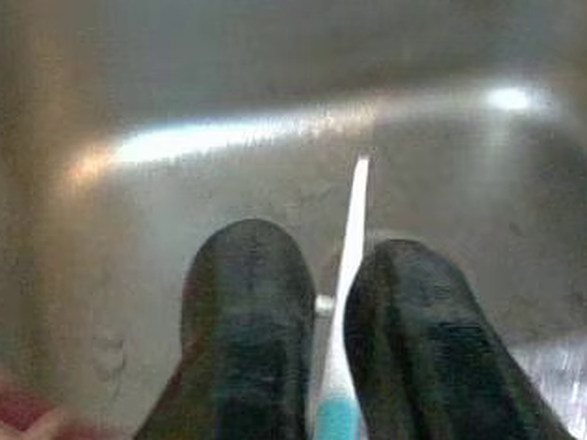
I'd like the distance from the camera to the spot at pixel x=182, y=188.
About 448 mm
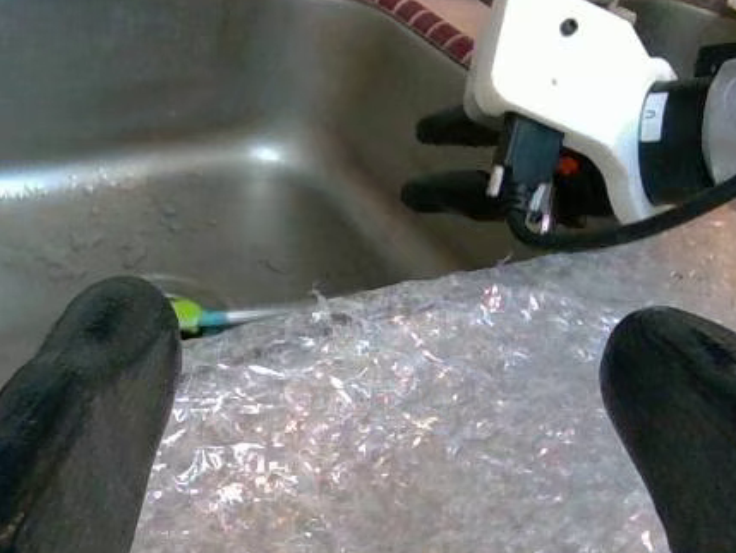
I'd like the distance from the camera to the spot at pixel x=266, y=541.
About 135 mm
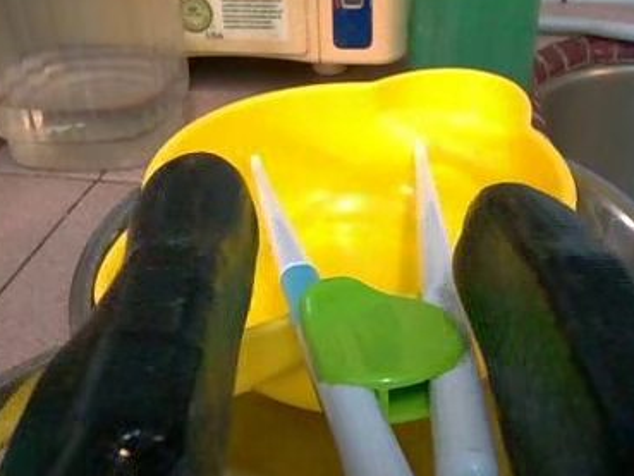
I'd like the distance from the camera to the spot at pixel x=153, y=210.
About 90 mm
